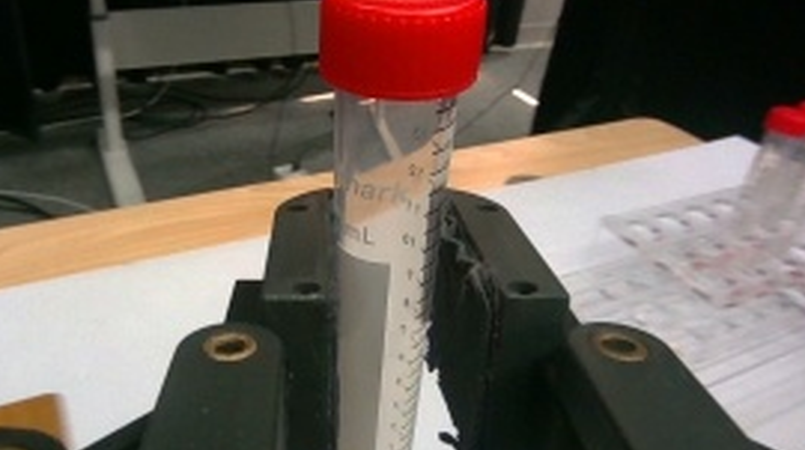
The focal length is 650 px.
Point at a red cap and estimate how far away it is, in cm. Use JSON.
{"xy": [401, 16], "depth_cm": 6.4}
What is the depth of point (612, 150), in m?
0.647
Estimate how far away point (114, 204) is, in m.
1.601
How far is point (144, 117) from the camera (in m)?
1.984
